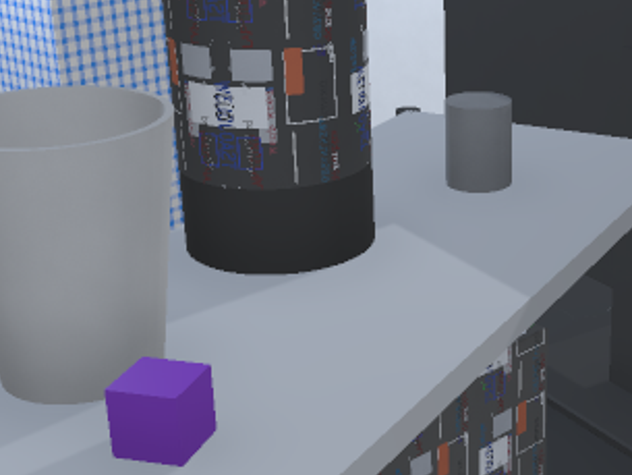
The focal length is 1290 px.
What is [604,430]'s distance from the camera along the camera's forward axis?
93.7cm

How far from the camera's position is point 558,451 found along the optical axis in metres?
0.93

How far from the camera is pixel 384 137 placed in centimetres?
77.4

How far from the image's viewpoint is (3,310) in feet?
1.54
